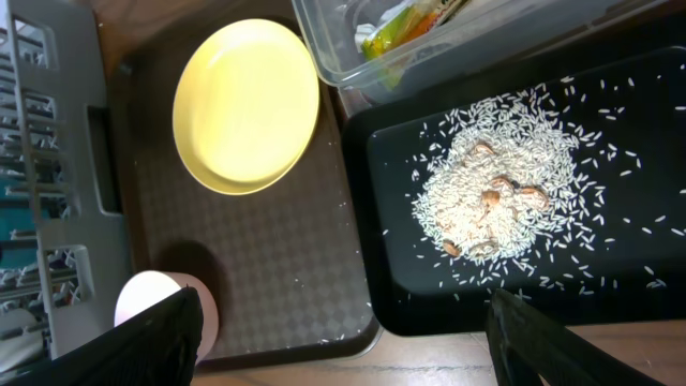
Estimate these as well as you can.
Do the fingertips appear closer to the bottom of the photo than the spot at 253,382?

No.

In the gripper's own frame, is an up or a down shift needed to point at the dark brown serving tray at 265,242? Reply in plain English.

In gripper coordinates, the vertical direction toward the dark brown serving tray at 265,242 is down.

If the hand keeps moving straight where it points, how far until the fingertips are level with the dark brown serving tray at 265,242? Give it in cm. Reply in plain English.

Ignoring sideways offset, the dark brown serving tray at 265,242 is ahead of the fingertips along the gripper's axis by 23.8 centimeters.

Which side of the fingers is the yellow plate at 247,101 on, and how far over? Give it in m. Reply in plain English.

The lateral shift required before the jaws line up with the yellow plate at 247,101 is 0.104 meters left.

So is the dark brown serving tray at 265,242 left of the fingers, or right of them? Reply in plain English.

The dark brown serving tray at 265,242 is positioned to the gripper's left.

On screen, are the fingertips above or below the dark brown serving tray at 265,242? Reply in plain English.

The fingertips appear below the dark brown serving tray at 265,242 in the picture.

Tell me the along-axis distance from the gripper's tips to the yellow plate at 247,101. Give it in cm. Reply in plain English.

Moving straight along its axis, the tool tip reaches the level of the yellow plate at 247,101 after 31.4 centimeters.

